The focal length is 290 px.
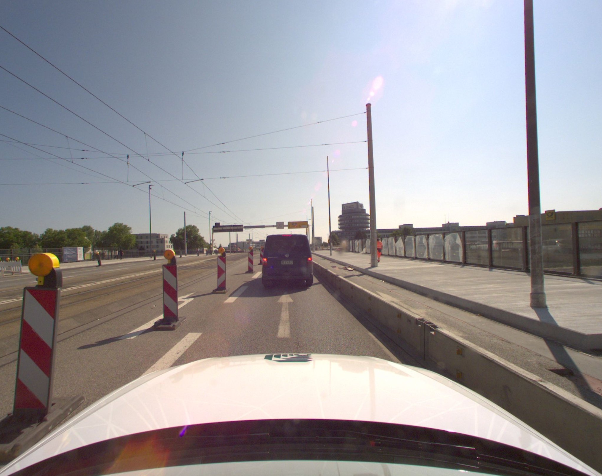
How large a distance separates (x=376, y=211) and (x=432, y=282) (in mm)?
7975

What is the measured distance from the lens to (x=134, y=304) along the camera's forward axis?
733cm

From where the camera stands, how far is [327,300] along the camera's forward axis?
8.00 metres

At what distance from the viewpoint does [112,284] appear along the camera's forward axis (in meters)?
10.6

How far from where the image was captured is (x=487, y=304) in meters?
6.71

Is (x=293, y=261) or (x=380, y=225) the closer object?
(x=293, y=261)

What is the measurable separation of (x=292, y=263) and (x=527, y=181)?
6.69m

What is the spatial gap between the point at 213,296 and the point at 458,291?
279 inches

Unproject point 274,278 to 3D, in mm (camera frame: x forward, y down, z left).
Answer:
(9978, 1404, 963)

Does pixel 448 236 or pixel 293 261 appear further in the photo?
pixel 448 236

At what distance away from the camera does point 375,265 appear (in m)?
17.3

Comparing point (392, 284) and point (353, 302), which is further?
point (392, 284)

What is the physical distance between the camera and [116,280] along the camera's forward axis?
11.6 metres

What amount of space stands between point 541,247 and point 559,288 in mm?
2664

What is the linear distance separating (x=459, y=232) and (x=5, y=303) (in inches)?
764

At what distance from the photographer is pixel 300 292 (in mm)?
9367

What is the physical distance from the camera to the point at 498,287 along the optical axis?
8.65 meters

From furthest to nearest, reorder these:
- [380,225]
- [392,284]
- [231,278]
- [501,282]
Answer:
[380,225]
[231,278]
[392,284]
[501,282]

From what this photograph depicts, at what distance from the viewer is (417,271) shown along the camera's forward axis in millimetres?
13736

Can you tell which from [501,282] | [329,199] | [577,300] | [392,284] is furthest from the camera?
[329,199]

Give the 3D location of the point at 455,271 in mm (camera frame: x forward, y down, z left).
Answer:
(13171, 1448, -6772)

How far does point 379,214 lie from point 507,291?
985 cm

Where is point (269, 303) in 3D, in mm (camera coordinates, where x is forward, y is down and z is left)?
(7503, 1705, 863)
